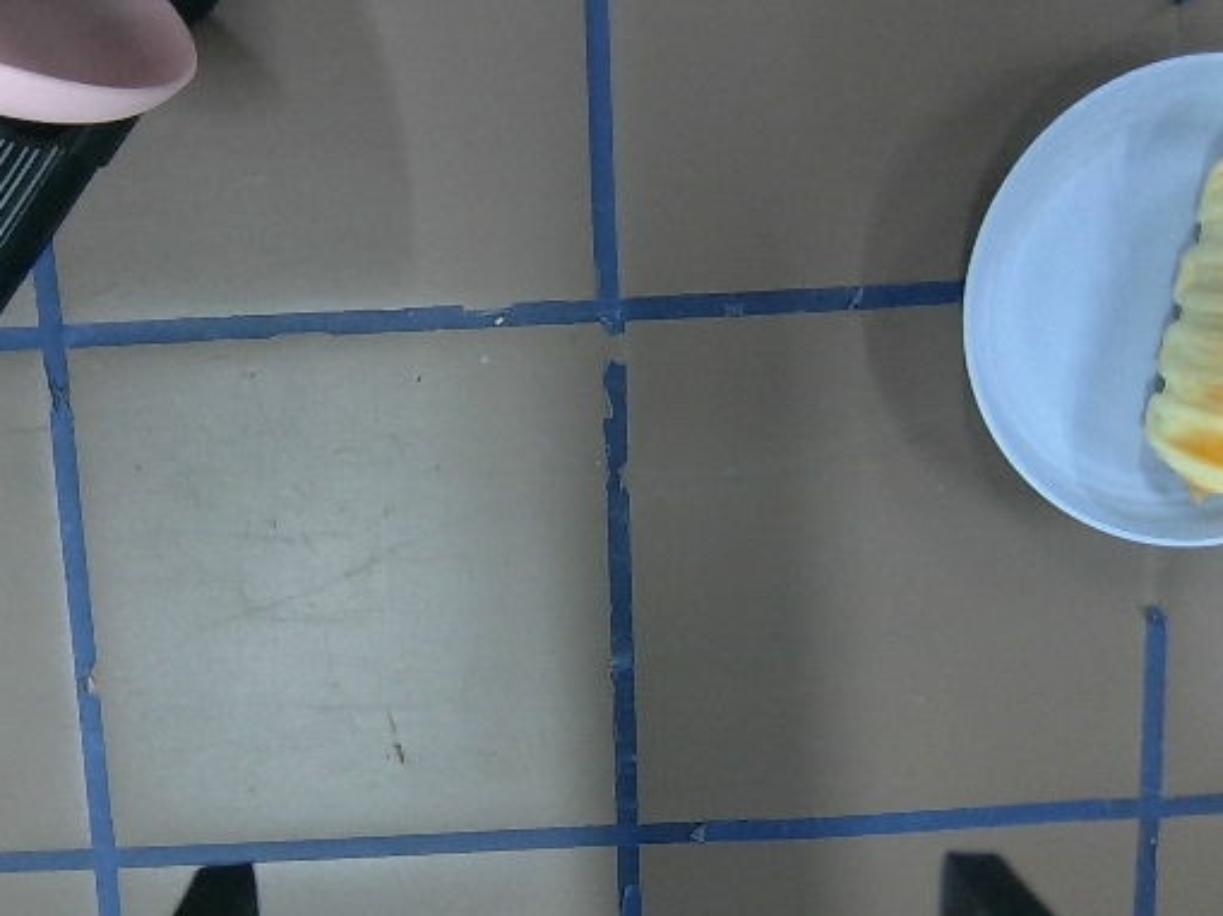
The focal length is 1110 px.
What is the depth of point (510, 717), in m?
0.506
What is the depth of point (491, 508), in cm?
49.1
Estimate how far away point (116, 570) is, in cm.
49.4
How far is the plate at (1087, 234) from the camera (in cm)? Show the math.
Real size: about 18.4 cm
Edges: (1114, 82), (1114, 534)
Size in the image = 534 - 82 = 452 px
Distance from the camera = focal length * real size / size in the image = 1110 * 18.4 / 452 = 45.2 cm
